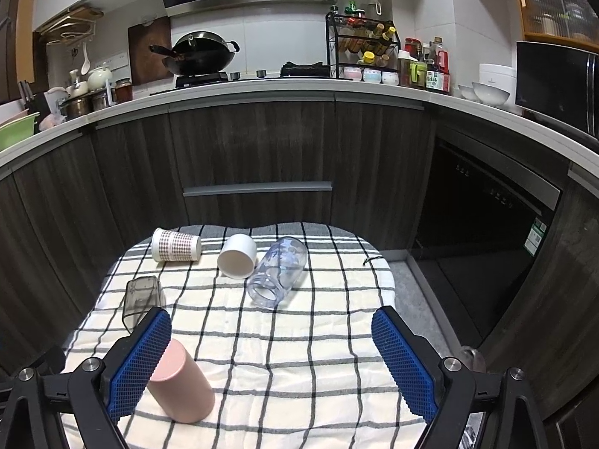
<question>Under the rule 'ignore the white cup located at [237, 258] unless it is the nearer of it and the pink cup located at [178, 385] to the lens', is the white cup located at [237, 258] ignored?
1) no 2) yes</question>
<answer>2</answer>
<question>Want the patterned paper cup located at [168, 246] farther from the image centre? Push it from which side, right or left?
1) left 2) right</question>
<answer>2</answer>
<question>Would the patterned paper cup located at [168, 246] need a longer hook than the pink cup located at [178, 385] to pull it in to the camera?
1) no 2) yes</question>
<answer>2</answer>
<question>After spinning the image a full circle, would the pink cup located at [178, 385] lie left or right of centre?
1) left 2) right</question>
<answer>1</answer>
